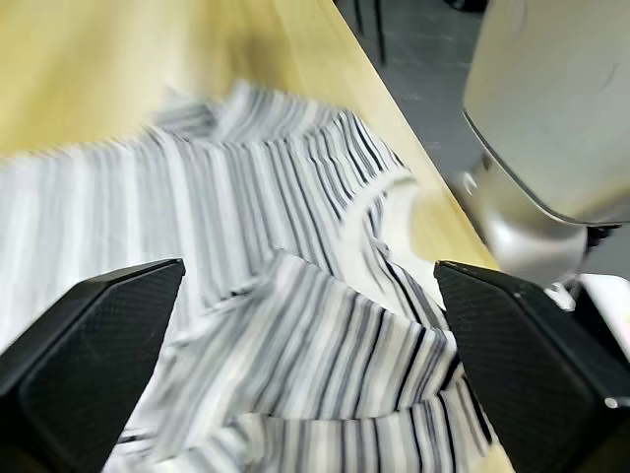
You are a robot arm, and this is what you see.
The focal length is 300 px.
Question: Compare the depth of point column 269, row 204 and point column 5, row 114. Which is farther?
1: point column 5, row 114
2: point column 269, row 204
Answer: 1

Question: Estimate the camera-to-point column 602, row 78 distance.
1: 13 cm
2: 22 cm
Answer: 1

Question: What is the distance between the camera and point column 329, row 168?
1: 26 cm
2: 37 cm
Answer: 1

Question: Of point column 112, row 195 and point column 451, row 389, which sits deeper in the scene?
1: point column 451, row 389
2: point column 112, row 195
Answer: 2

